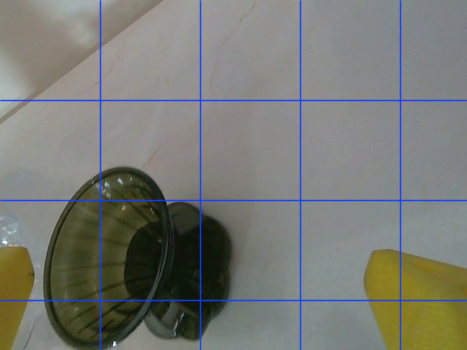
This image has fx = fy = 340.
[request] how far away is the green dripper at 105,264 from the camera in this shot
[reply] Close to 24.0 cm.
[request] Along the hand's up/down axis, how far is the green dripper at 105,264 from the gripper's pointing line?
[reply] 11.2 cm down in the tool frame.
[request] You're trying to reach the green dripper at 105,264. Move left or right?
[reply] Pretty sure it's left.
